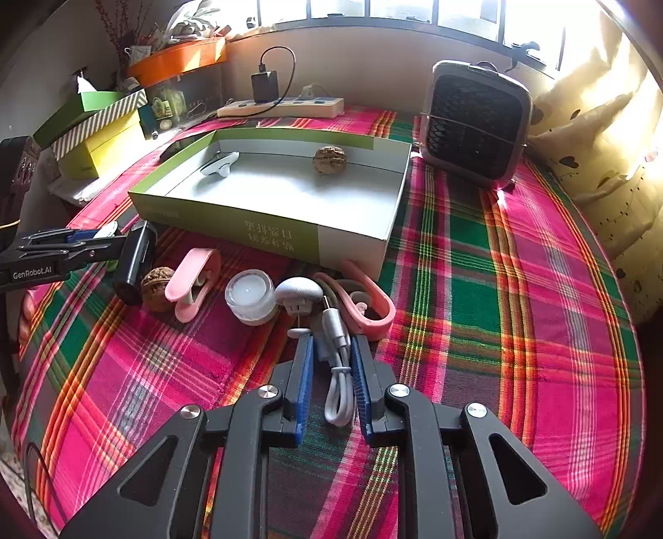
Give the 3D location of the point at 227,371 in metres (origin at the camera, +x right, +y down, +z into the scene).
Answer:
(-0.054, 0.050, 0.122)

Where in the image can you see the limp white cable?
(338, 373)

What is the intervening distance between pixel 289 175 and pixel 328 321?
0.572 ft

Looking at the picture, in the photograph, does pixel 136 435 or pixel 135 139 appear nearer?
pixel 136 435

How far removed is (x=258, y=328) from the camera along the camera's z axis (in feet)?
0.45

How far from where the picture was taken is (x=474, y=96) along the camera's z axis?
0.17 m

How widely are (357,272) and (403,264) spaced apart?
1.66 inches

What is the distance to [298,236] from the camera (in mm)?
150

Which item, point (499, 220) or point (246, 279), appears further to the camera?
point (499, 220)

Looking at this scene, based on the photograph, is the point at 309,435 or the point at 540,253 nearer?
the point at 309,435

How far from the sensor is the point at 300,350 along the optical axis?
10.3cm

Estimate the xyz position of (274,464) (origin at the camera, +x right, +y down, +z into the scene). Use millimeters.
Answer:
(-25, 85, 93)

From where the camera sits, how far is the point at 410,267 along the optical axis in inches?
6.50

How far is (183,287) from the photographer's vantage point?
12.6 cm

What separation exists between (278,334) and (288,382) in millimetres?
55

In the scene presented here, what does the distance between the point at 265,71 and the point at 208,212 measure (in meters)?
0.41

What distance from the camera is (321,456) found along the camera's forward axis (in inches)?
3.77

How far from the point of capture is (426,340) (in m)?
0.13
